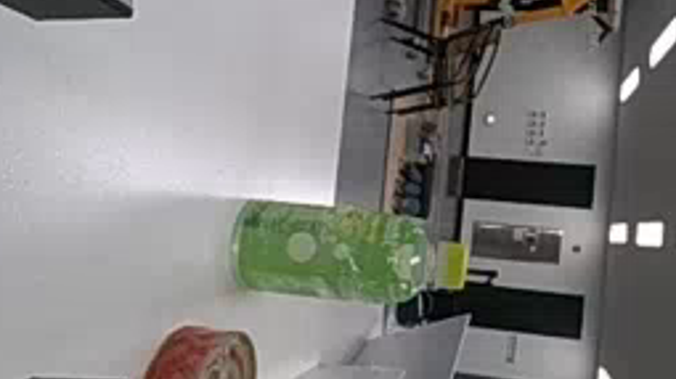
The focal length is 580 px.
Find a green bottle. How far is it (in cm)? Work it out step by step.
Location: (311, 250)
Edges: (346, 297), (354, 207)
Size in the image = sqrt((354 - 346)^2 + (297 - 207)^2) = 90 px
Physical size ≈ 5.9 cm
Distance = focal length * physical size / size in the image = 580 * 5.9 / 90 = 38.0 cm
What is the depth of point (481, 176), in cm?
1114.6
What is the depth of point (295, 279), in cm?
37.2
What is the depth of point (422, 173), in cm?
543.4
